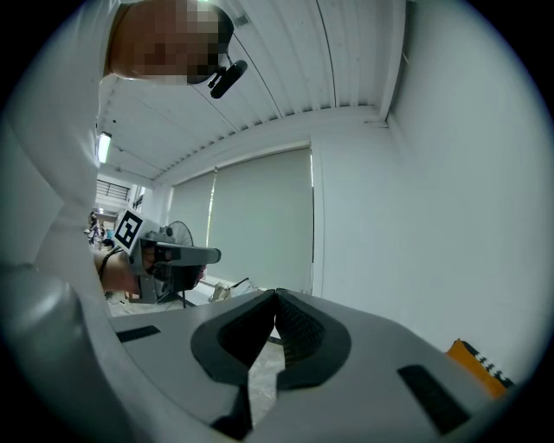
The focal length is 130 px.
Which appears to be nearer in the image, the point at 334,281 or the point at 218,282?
the point at 334,281

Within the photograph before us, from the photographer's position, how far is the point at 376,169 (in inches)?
49.57

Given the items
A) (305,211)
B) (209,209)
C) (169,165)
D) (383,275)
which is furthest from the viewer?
(169,165)

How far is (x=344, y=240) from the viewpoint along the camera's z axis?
1275 mm

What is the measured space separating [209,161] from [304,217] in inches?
88.45

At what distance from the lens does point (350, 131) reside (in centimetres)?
144.4

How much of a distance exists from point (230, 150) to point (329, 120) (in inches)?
67.28

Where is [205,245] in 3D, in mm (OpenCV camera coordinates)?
(-1302, 434, 2198)

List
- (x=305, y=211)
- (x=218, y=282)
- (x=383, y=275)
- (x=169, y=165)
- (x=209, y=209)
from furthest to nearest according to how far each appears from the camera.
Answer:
(x=169, y=165) > (x=209, y=209) > (x=218, y=282) > (x=305, y=211) > (x=383, y=275)

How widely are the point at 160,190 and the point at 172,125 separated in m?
2.319

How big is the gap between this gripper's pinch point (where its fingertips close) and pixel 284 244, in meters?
1.585

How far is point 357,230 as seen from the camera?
1.240m

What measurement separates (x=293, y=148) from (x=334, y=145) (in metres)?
0.641

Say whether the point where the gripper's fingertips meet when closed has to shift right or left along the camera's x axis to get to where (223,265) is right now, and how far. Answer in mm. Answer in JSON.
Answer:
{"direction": "left", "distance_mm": 851}

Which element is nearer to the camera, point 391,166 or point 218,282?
point 391,166

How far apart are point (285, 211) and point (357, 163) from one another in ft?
3.609

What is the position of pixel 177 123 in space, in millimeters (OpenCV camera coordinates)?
(-1688, -1666, 1569)

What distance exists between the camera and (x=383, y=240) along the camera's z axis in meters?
1.124

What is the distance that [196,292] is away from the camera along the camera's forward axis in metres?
1.848

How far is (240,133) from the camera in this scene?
2015 millimetres

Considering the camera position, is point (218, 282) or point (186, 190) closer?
point (218, 282)

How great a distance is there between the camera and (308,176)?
171.7 cm

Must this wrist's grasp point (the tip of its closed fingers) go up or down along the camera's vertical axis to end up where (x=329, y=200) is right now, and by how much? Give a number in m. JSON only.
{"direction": "up", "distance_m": 0.293}

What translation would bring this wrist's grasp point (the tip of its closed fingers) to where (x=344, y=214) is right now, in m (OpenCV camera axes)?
(0.733, -0.134, 1.213)

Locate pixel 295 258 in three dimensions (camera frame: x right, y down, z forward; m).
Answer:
(0.233, 0.458, 1.583)

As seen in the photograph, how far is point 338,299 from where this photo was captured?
1.173 metres

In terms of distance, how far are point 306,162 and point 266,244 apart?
1.309 meters
